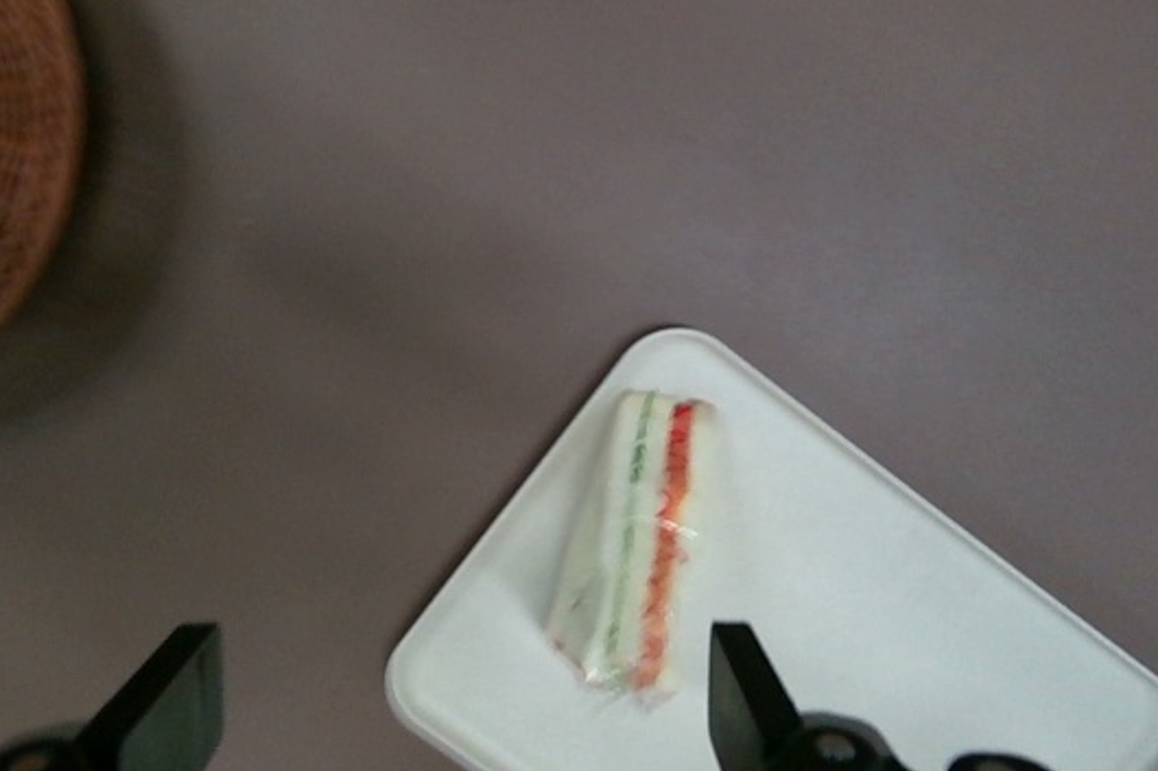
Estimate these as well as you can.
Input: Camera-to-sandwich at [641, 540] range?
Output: 39.0 centimeters
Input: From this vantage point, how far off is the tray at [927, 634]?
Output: 44.7 centimeters
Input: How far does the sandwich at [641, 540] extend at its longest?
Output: 14.6 centimeters
